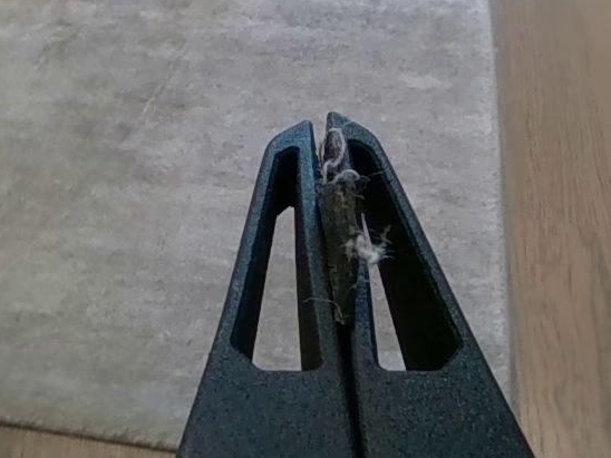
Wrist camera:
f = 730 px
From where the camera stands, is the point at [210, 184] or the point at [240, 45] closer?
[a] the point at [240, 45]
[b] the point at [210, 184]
b
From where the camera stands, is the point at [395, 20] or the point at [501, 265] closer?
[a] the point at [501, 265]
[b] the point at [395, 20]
a
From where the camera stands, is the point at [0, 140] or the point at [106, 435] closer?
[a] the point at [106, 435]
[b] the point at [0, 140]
a
